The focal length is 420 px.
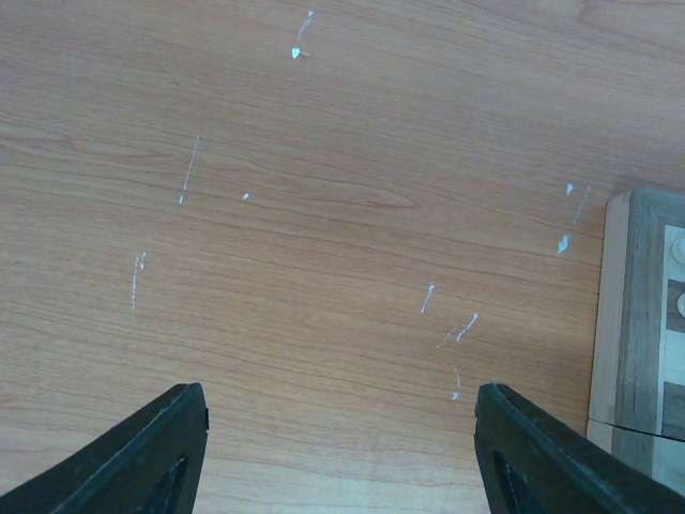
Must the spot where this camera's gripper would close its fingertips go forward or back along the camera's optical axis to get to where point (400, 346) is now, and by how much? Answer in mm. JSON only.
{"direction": "forward", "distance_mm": 156}

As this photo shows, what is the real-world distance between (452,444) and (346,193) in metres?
0.164

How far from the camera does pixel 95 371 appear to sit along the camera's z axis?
0.784 ft

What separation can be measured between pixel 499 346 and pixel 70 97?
0.316 metres

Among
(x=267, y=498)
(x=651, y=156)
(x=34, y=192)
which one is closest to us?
(x=267, y=498)

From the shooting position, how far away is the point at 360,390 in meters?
0.246

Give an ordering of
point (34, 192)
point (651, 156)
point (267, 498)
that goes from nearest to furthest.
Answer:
point (267, 498), point (34, 192), point (651, 156)

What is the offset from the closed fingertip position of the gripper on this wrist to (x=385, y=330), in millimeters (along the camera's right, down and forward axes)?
(28, 9, 158)

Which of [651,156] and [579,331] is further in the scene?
[651,156]

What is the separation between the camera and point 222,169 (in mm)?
267

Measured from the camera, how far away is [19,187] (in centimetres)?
25.6

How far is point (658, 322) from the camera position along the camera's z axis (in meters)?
0.237

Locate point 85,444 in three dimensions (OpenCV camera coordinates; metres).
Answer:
(-0.142, 0.104, 0.231)

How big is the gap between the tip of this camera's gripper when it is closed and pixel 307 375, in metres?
0.155

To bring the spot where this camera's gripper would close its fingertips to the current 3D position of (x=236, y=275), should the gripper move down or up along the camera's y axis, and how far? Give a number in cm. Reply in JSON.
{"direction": "up", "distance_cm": 2.4}

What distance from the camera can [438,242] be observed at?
0.871 ft

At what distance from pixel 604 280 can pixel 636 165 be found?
8.8 cm

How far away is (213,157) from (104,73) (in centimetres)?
9.6

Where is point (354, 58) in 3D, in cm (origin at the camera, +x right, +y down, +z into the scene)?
(1.1, -13.8, 28.8)

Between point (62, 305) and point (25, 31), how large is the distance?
188mm

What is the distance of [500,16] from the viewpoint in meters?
0.301

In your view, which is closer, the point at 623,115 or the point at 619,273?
the point at 619,273

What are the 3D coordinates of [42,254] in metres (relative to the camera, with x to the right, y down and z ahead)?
(-0.179, -0.003, 0.249)

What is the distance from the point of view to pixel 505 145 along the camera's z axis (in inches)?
11.07

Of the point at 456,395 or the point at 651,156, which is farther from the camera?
the point at 651,156

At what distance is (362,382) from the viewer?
24.6cm

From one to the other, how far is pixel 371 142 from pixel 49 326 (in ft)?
0.740
